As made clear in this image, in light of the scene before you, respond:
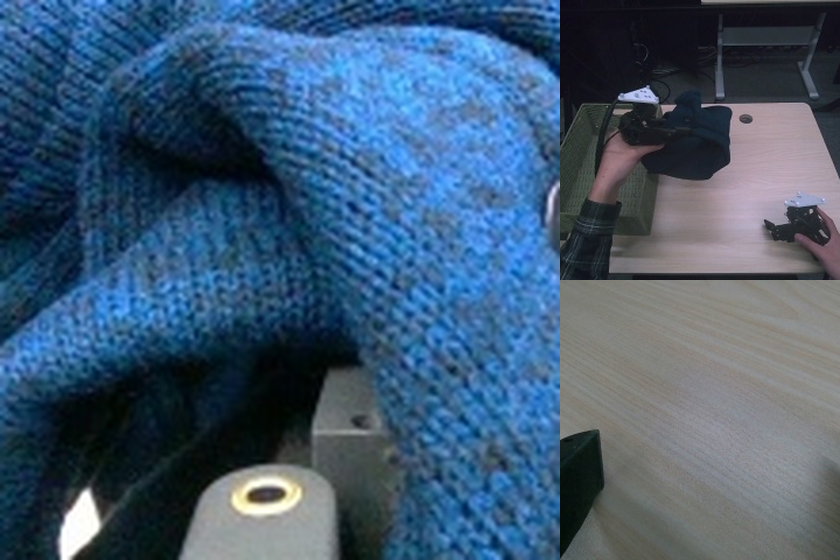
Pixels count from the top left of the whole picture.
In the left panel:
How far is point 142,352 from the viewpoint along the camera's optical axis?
8.9 centimetres

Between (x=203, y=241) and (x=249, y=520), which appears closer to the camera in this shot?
(x=249, y=520)

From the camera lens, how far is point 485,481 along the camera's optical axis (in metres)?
0.070

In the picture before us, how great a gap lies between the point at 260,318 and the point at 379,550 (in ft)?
0.087

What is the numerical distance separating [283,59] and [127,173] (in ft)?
0.081

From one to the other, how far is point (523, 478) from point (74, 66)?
0.075 m

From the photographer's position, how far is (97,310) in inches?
3.58

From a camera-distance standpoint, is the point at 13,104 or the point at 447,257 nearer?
the point at 447,257

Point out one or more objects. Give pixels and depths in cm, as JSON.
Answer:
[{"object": "knit", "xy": [405, 295], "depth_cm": 7.5}]

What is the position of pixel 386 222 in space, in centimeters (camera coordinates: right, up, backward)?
(1.0, 0.5, -7.6)

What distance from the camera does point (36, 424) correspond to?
92mm

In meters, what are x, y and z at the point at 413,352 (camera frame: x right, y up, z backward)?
(0.012, -0.007, -0.074)

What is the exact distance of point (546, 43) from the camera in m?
0.095

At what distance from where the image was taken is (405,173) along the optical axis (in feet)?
0.254

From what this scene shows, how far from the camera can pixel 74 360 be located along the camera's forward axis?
9.0 cm

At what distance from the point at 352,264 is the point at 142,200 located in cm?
3.2

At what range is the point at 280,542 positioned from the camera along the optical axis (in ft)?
0.216
